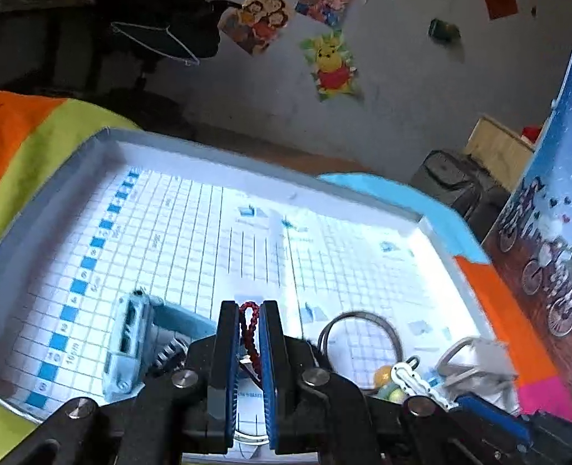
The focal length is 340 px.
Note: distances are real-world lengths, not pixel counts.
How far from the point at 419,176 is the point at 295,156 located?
0.945 meters

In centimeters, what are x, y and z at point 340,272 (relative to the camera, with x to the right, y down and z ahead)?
(4.6, 3.3, 28.5)

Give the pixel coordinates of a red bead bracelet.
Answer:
(248, 327)

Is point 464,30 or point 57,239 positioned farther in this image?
point 464,30

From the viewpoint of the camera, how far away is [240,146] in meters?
1.851

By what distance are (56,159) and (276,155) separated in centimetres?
174.1

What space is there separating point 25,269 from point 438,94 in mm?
2351

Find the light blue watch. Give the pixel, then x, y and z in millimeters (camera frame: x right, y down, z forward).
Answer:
(131, 349), at (-63, 50, 127)

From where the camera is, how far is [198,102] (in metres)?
1.810

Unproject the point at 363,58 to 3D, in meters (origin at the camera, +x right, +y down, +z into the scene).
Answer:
(0.477, -1.007, 1.788)

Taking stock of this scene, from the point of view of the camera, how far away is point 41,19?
3.799ft

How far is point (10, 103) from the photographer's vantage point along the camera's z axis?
0.959 feet

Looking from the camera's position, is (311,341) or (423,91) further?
(423,91)

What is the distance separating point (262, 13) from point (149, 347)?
74.11 inches

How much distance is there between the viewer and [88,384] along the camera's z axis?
0.457 feet

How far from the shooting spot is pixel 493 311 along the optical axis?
324 mm

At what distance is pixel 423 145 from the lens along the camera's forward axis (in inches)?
85.87

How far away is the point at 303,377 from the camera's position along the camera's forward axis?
78 mm

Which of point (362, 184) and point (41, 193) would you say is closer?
point (41, 193)
